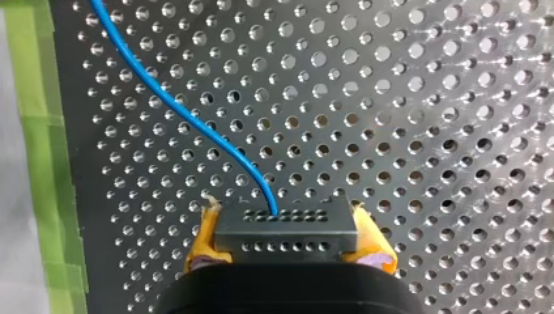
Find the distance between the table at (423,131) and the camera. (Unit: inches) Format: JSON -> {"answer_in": 9.9}
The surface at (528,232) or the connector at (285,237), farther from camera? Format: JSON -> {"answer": "surface at (528,232)"}
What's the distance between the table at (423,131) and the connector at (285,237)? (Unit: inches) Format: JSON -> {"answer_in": 6.7}
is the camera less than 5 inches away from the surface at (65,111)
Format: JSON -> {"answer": false}
